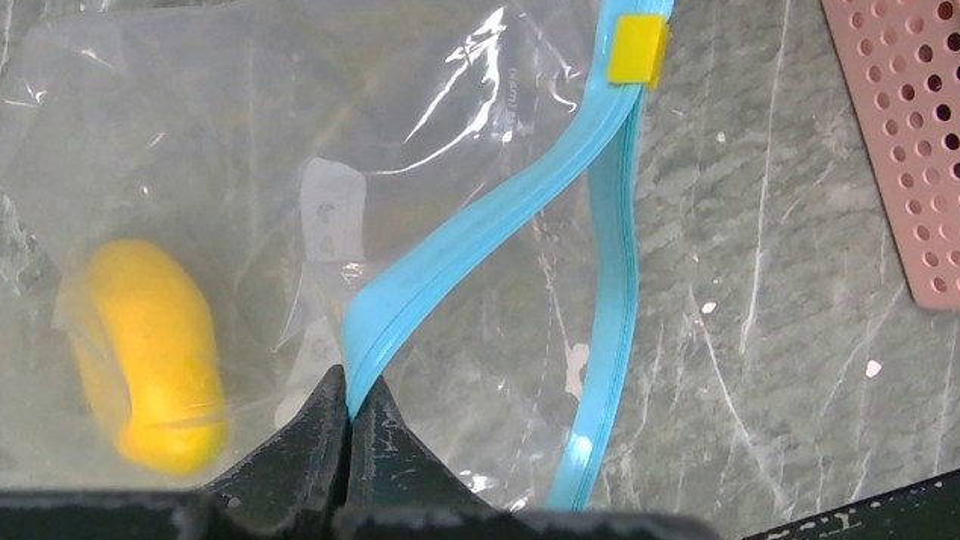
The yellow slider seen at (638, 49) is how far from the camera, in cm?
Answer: Its depth is about 13 cm.
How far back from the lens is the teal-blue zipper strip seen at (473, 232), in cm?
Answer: Estimated at 13 cm.
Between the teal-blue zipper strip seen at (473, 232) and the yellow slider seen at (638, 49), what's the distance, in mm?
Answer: I get 48 mm.
